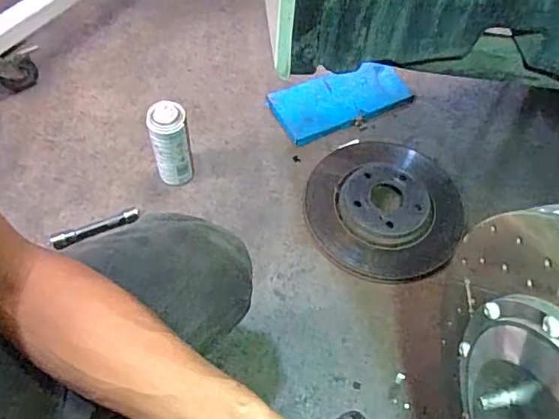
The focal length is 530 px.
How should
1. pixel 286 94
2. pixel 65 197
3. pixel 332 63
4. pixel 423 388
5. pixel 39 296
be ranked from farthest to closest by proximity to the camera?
pixel 286 94 > pixel 65 197 > pixel 423 388 > pixel 332 63 > pixel 39 296

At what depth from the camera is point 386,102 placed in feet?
3.674

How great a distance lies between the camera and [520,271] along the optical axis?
384mm

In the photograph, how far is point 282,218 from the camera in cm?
97.3

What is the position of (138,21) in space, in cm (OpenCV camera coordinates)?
(-32.4, -43.4, 123.9)

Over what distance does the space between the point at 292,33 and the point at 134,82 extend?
0.678m

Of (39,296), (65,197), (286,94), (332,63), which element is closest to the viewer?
(39,296)

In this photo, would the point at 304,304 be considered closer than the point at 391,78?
Yes

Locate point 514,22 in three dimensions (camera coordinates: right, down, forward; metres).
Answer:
(0.256, -0.204, 0.572)

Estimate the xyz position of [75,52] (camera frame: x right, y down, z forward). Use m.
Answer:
(-0.440, -0.340, 1.161)

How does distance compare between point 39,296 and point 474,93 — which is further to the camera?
point 474,93

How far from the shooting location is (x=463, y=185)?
40.77 inches

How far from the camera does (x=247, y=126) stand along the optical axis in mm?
1071

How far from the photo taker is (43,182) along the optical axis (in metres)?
0.995

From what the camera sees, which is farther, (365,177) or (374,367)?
(365,177)

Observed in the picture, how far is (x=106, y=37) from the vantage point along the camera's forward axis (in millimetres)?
1202

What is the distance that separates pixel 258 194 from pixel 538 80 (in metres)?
0.515

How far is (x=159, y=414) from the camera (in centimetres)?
39.2

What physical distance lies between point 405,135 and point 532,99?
11.69 inches

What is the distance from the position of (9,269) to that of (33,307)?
34 mm

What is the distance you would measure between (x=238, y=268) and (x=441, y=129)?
0.758 meters

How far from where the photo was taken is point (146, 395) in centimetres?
39.2

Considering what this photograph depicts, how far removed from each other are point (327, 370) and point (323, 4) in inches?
21.90
